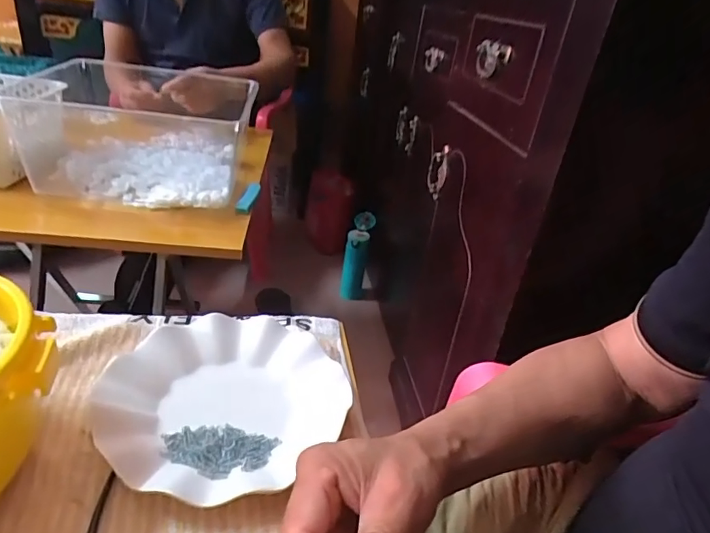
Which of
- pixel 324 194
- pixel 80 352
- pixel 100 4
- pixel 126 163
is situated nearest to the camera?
pixel 80 352

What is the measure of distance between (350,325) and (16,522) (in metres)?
1.075

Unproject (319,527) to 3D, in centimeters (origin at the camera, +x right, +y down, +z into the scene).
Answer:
(-1.7, 12.8, 23.8)

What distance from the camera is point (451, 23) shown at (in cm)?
89.6

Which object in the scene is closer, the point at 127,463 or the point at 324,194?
the point at 127,463

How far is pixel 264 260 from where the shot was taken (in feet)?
4.919

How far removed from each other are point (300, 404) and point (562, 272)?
0.325 meters

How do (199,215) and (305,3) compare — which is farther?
(305,3)

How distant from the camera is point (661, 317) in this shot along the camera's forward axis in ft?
1.042

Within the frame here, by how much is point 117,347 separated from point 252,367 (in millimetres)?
122

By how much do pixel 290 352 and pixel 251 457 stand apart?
114mm

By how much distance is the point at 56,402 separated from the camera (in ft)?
1.217

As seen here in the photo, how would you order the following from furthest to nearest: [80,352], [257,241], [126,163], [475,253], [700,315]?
[257,241]
[126,163]
[475,253]
[80,352]
[700,315]

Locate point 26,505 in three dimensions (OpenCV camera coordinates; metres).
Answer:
(-0.205, 0.150, 0.302)

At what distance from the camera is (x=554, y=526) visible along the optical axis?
1.263 ft

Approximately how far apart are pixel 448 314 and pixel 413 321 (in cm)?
7.0

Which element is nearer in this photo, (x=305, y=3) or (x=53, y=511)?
(x=53, y=511)

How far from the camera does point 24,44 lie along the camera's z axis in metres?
1.609

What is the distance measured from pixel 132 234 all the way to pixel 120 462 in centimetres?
37.4

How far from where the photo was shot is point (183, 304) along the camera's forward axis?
116.6 cm

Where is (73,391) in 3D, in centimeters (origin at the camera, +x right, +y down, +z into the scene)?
(-22.6, 10.0, 38.8)

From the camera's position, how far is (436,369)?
2.972 ft

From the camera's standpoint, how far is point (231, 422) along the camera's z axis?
1.211 ft
